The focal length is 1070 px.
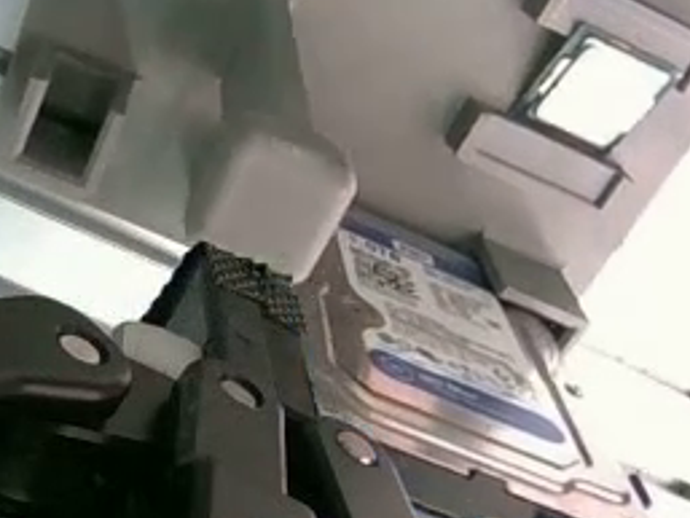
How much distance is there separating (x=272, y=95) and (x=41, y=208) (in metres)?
0.155

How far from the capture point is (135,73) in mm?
349

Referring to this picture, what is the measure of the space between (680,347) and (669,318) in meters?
0.014

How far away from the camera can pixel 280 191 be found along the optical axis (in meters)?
0.224

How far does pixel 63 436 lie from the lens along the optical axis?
102 millimetres

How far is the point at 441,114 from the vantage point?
0.368 meters

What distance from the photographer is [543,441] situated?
28.4 cm

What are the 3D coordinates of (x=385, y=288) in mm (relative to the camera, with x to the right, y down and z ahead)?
(11, 9, 322)

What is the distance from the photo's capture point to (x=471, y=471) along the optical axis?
251mm

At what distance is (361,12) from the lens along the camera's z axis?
350 mm

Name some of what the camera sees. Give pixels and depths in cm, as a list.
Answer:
- disk (460, 369): 29.7 cm

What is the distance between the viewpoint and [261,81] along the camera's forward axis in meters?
0.265

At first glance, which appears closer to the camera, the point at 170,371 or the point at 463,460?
the point at 170,371

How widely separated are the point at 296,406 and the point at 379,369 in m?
0.147

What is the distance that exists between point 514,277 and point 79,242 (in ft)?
0.499

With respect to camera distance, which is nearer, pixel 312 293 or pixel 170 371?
pixel 170 371

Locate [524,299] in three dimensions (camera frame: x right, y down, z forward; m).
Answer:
(0.057, 0.014, 0.361)

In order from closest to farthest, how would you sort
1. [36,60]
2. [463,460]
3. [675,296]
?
[463,460], [36,60], [675,296]
